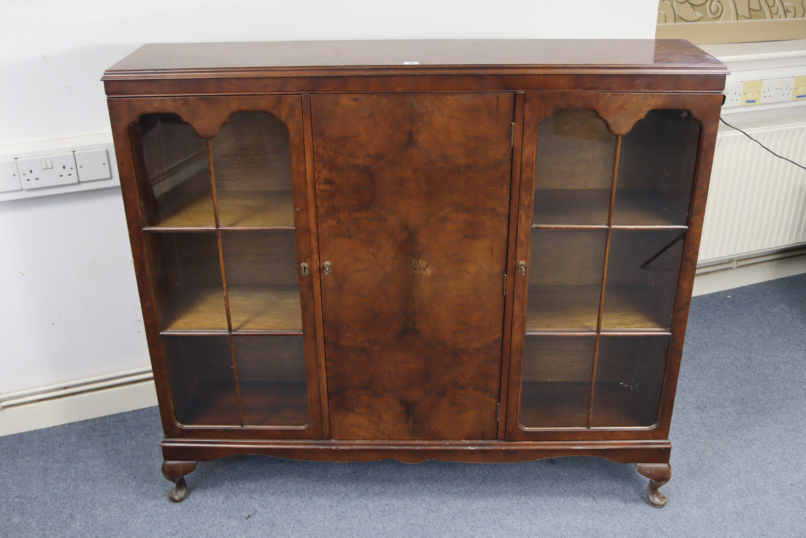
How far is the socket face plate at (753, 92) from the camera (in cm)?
219.1
